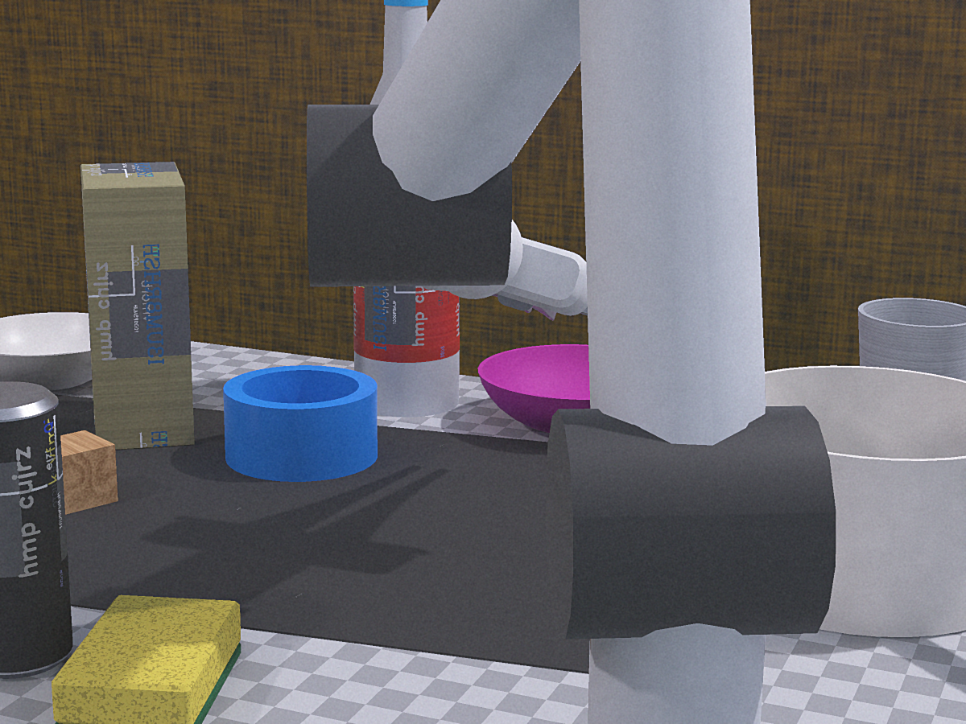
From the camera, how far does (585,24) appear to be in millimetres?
652

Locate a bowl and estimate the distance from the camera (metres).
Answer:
(46, 341), 1.338 metres

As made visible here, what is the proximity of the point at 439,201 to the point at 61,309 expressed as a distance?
3.676 ft

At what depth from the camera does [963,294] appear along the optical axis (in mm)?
1451

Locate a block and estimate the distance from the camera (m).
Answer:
(88, 471), 1.029 m

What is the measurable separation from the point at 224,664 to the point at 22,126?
109.3 cm

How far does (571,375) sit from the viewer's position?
1.255 m

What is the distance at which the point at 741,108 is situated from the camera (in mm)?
635

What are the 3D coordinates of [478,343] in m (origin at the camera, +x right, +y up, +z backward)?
(-0.004, 0.018, -1.636)

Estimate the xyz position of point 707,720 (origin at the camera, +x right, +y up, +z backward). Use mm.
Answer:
(82, -130, -626)

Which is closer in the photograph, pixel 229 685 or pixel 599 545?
pixel 599 545

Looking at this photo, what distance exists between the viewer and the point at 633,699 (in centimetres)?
62.8

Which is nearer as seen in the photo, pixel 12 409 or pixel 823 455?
pixel 823 455

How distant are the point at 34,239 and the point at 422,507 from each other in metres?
0.901

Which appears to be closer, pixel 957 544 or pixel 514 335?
pixel 957 544

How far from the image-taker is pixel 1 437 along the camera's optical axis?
78.2 cm

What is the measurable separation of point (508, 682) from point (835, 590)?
0.581 ft

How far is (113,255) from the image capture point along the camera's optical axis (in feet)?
3.624

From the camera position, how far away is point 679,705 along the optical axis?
2.043 ft
